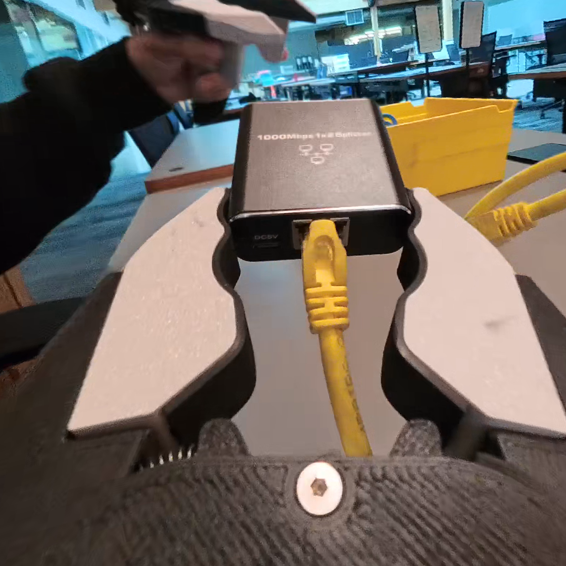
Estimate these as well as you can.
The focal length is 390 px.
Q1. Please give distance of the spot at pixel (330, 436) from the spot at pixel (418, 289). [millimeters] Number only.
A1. 145

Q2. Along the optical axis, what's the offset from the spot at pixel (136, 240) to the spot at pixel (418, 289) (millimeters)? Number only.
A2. -450

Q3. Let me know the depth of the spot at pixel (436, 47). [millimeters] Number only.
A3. 2506

